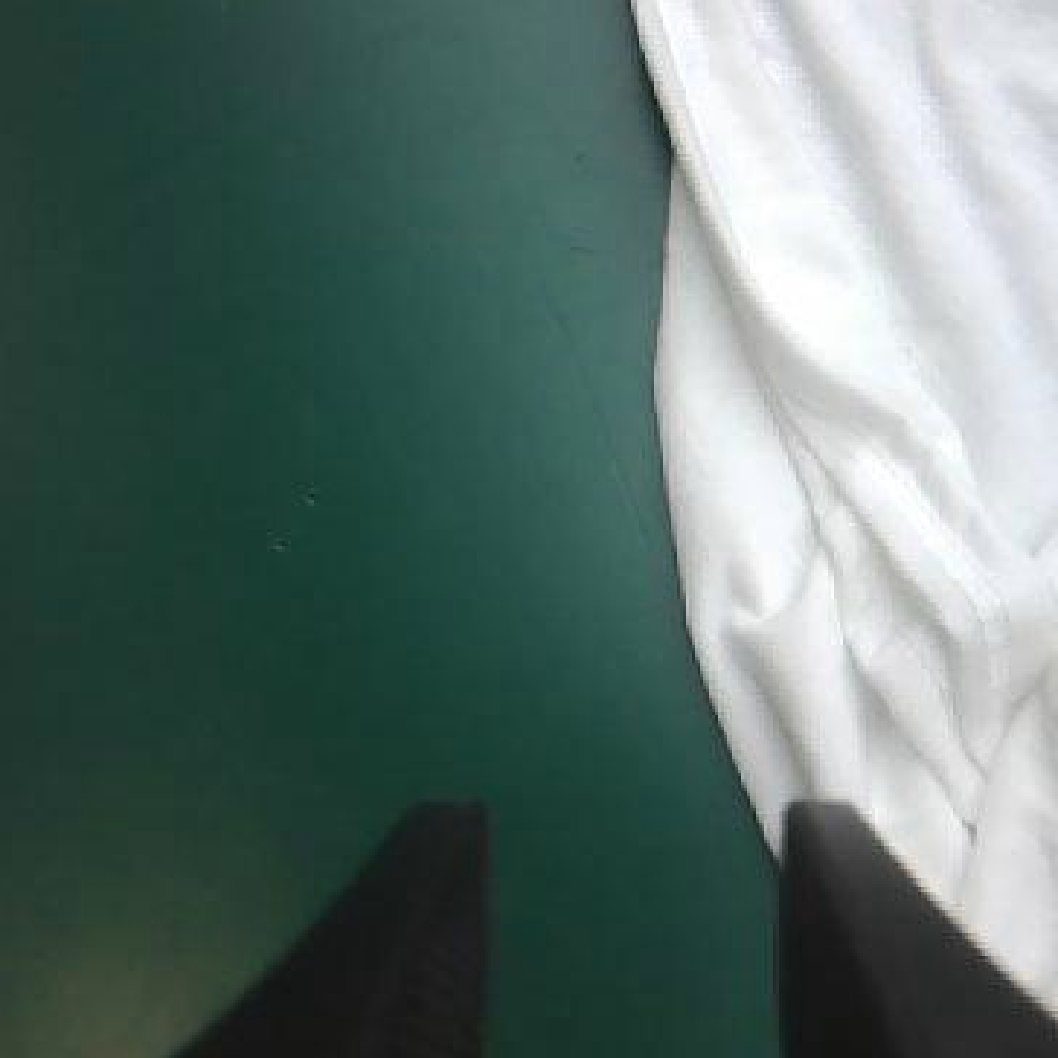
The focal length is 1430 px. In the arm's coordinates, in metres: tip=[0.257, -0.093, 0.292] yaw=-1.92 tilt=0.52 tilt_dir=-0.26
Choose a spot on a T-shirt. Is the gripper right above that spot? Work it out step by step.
T-shirt: at (1018, 338)
Where the gripper would land: (686, 807)
Offset right in the image ≈ 0.081 m
Offset up in the image ≈ 0.107 m
Image right, in the arm's axes = (cos(yaw), sin(yaw)) = (cos(-1.92), sin(-1.92)) = (-0.342, -0.940)
Image up, in the arm's axes = (-sin(yaw), cos(yaw)) = (0.940, -0.342)
Move = offset right × image right + offset up × image up = 0.081 × (-0.342, -0.940) + 0.107 × (0.940, -0.342) = (0.073, -0.113) m
New position = tip + move = (0.257, -0.093) + (0.073, -0.113) = (0.330, -0.206) m
Distance to move = √(0.073² + (-0.113)²) = 0.135 m
Lined up (within 0.02 m)? 0.135 ≥ 0.02, so no
